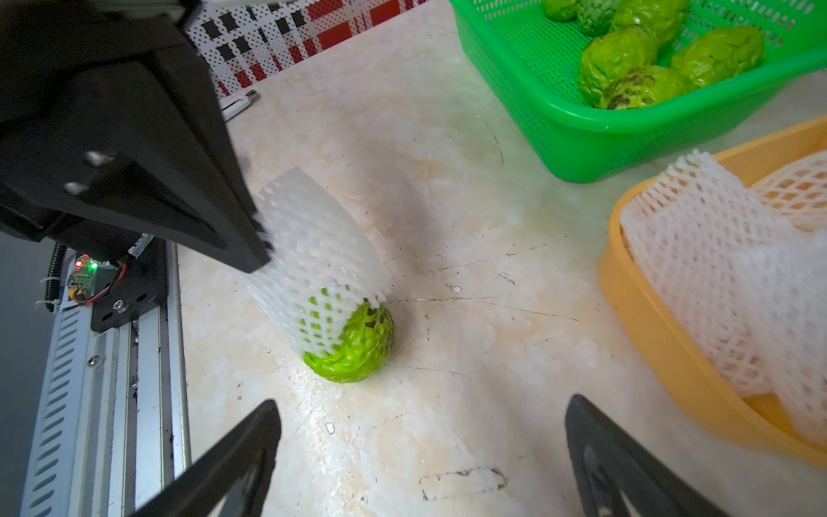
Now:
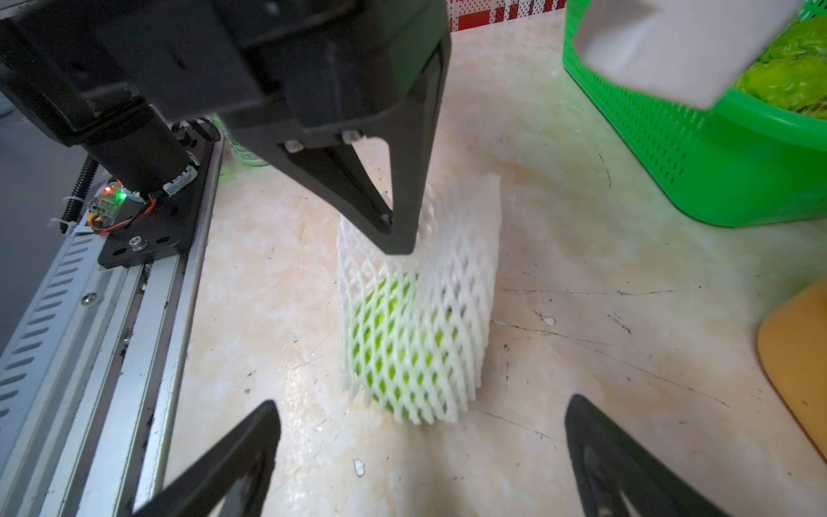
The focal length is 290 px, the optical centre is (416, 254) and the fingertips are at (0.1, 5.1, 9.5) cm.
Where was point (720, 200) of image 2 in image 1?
[574, 166]
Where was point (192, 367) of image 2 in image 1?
[193, 391]
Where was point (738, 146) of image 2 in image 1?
[565, 129]
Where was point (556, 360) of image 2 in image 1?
[462, 317]
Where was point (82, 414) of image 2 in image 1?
[117, 447]
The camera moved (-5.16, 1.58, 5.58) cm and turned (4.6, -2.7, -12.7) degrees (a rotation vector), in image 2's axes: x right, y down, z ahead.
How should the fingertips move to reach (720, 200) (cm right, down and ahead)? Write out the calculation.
Match in image 1: (574, 166)
Lens distortion: small
Corrected for the turn = (574, 166) rotated by (-4.6, 2.7, 12.7) degrees = (603, 227)
Shift in x = 603 - 720 = -117 px
Pixels from centre = 603 - 416 = 187 px
Depth = (focal length * move right - pixels from centre * move ahead) / shift = (290 * (-5.16) - 187 * 5.58) / (-117) = (-1496.4 - 1043.46) / (-117) = -2539.86 / (-117) = 21.7 cm
Right of the camera ≈ 22.8 cm
Down from the camera ≈ -3.8 cm
Offset = (right, down, depth) - fingertips = (22.8, -3.8, 21.7) - (0.1, 5.1, 9.5) = (22.7, -8.9, 12.2) cm
Would the fingertips close on that exact spot? no
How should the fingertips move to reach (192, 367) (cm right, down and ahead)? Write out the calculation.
Match in image 1: (193, 391)
Lens distortion: small, but non-square pixels can throw off triangulation
Estimated depth ≈ 19.8 cm
Right of the camera ≈ -15.3 cm
Down from the camera ≈ 7.2 cm
Offset = (right, down, depth) - fingertips = (-15.3, 7.2, 19.8) - (0.1, 5.1, 9.5) = (-15.4, 2.1, 10.3) cm
Would the fingertips close on that exact spot? no
